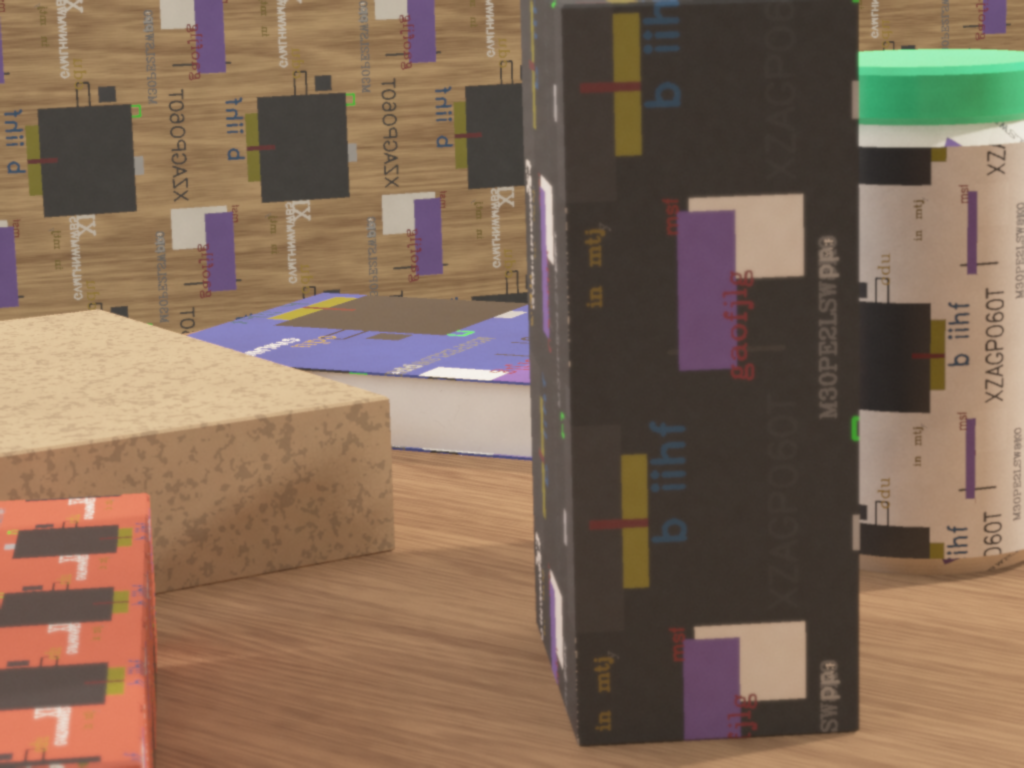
Tell me how far into the scene point (251, 339) sits, measured from the camera. Give it in cm.
91.9 cm

What is the depth value of the jar @ (941, 310) in cm?
66.6 cm

Estimate depth: point (694, 237). Give it in cm.
53.8 cm

Please compare point (387, 301) and point (526, 508) and say which is nearer to the camera.
Point (526, 508)

Depth order question: does point (187, 68) come after point (756, 734) going away from the camera?
Yes

Find the distance between point (244, 313) and the camera. Give it in cm.
398.6 cm

How far is the jar @ (941, 310) located from point (694, 237) in cm?
14.8 cm

Q: distance between point (251, 339) and point (526, 508) in cm?
18.6 cm

